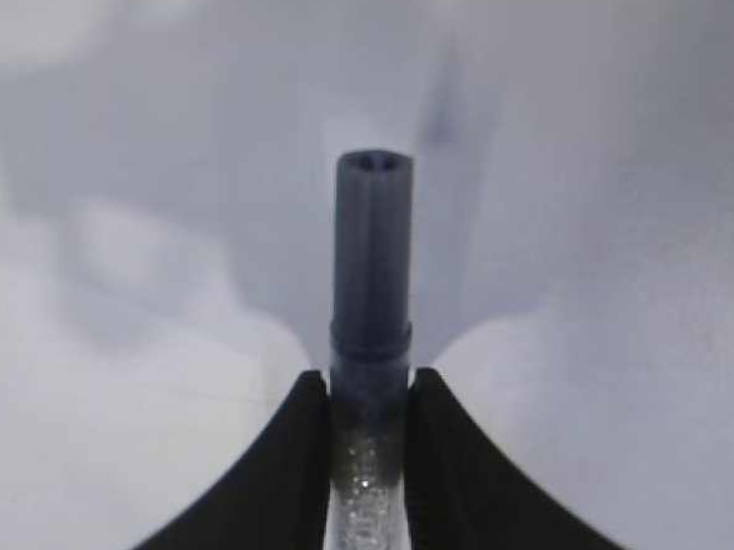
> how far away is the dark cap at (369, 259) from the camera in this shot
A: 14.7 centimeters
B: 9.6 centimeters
B
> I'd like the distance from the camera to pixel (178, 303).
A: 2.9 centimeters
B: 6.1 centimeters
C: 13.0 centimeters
C
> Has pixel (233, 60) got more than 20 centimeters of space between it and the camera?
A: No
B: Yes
A
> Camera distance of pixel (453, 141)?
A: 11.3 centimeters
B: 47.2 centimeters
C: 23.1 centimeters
A
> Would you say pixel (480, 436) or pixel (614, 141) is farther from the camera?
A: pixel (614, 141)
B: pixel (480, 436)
A
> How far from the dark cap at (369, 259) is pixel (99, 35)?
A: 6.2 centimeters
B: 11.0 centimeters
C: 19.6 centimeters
A
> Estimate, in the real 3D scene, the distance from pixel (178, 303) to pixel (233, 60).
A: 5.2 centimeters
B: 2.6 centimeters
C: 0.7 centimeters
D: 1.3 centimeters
A
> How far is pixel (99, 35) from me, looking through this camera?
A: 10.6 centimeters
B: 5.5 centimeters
A
